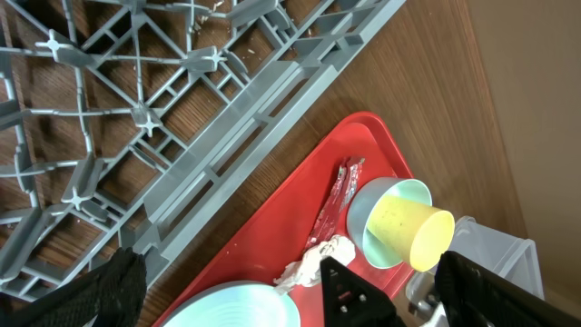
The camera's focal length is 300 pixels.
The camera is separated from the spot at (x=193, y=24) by 9.3 inches.
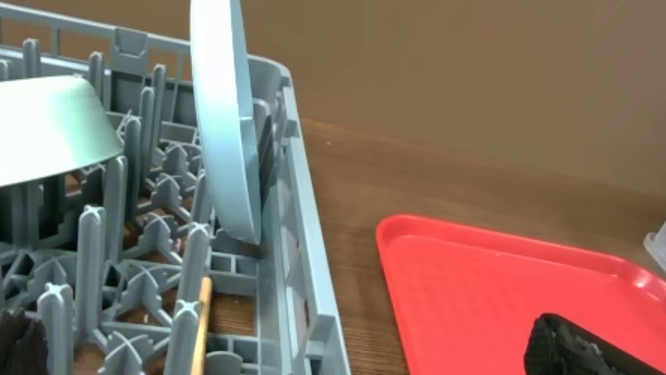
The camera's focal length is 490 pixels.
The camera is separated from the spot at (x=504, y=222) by 21.2 inches.
